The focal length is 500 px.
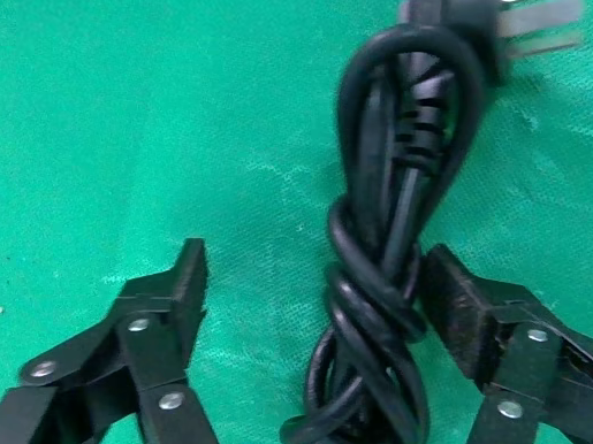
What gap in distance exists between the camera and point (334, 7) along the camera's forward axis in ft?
0.494

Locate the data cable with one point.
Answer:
[377,298]

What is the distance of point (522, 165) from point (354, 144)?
0.050 metres

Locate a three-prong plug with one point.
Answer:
(499, 8)

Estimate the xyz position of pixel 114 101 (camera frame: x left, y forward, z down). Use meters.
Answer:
(0.061, 0.168, -0.040)

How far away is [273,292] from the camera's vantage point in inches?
6.21

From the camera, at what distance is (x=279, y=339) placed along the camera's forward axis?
0.518 ft

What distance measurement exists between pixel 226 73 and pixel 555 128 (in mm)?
97

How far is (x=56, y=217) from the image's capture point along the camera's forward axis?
17.5cm

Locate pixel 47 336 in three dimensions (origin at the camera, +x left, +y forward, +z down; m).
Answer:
(0.091, 0.178, 0.042)

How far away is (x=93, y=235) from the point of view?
172 millimetres

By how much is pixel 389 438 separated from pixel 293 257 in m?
0.059

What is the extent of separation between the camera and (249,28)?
15.6 centimetres

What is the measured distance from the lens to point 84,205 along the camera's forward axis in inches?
6.76

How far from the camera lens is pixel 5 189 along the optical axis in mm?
179

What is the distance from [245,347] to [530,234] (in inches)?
3.62
